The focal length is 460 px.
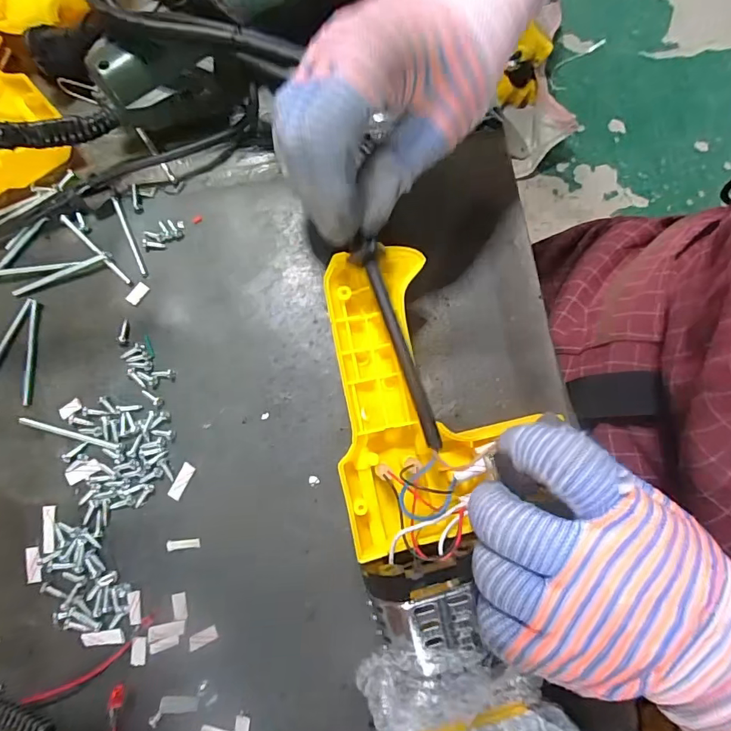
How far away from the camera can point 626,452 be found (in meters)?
0.31

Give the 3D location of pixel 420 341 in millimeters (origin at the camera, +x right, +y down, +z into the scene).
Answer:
(32, -14, 272)

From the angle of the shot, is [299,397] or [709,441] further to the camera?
[299,397]

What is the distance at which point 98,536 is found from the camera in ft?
0.83

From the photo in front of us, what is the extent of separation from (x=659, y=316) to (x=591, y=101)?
1139 millimetres

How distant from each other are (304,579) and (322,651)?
0.04 metres

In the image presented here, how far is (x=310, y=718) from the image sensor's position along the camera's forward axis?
0.782ft

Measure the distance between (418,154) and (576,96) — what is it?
1230 millimetres

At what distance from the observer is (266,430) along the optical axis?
0.27 metres

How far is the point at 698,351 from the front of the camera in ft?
0.79

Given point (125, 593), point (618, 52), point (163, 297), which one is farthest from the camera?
point (618, 52)

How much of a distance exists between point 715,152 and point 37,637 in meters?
1.53

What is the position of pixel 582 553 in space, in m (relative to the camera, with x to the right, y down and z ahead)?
(0.080, 0.069, 0.170)

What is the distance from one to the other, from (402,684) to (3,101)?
1.331ft

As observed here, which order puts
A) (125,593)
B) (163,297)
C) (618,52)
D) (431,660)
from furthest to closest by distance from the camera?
(618,52), (163,297), (125,593), (431,660)

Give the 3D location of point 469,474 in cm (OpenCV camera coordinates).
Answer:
(5.3, 5.5, 23.3)

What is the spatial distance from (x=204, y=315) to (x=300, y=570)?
0.515 feet

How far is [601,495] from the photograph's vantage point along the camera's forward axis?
168 millimetres

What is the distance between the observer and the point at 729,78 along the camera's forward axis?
1196mm

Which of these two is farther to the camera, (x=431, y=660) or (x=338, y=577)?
(x=338, y=577)

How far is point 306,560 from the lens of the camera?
0.828 ft

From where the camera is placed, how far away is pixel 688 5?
116.5cm

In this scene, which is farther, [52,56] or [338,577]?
[52,56]
